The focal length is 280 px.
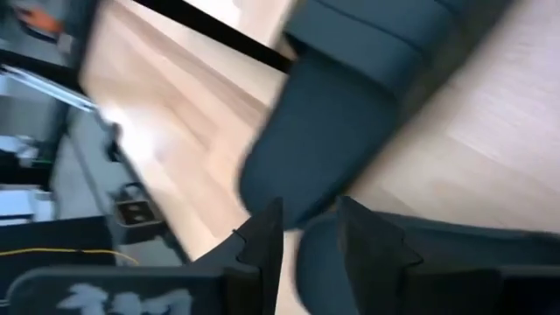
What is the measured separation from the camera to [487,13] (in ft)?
0.442

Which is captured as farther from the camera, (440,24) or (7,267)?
(7,267)

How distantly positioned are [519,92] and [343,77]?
3.59 inches

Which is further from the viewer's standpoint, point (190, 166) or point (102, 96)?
point (102, 96)

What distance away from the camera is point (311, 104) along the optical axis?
0.192 meters

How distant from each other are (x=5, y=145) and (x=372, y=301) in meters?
0.820

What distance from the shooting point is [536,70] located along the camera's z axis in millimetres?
142

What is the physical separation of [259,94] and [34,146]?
2.130 feet

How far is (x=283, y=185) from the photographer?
0.666 feet

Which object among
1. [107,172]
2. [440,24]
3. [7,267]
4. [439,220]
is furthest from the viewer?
[7,267]

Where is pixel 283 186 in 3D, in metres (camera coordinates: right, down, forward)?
(0.002, 0.020, 0.203)

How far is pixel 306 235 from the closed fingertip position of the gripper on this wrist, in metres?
0.079

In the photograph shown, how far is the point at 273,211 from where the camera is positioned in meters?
0.088

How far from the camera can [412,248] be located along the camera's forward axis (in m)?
0.065

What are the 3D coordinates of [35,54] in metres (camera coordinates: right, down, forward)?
(-0.476, -0.203, 0.544)

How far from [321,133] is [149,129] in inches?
11.70

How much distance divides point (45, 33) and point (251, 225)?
740 millimetres

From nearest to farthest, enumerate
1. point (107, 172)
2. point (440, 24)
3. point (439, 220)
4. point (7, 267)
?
1. point (440, 24)
2. point (439, 220)
3. point (107, 172)
4. point (7, 267)

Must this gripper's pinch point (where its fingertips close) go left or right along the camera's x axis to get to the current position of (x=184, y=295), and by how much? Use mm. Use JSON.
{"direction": "left", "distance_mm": 23}

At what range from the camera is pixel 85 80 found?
0.587 metres

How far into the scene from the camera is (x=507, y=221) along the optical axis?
5.72 inches

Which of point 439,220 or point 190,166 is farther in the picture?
point 190,166

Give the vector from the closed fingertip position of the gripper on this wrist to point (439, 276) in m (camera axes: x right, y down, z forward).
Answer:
(0.016, 0.001, -0.062)

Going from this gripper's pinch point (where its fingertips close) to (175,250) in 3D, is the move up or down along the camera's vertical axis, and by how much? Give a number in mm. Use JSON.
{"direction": "down", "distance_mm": 88}

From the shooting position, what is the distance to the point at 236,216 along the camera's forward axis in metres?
0.270

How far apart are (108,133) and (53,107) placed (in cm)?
20.3

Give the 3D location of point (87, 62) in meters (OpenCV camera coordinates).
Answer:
(-0.406, -0.202, 0.587)
